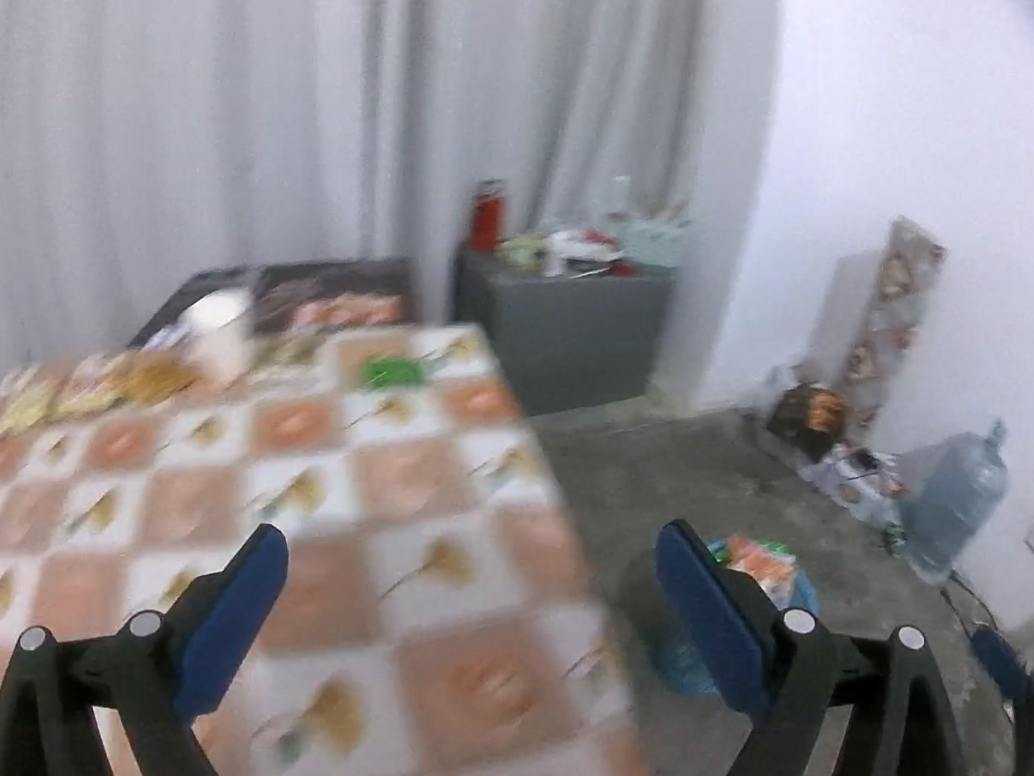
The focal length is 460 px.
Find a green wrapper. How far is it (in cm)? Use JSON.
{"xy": [392, 372], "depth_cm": 52.8}
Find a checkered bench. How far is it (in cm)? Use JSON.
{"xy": [320, 593], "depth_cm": 29.0}
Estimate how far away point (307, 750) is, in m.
0.197
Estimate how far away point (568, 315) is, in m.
1.146
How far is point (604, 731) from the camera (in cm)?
22.0
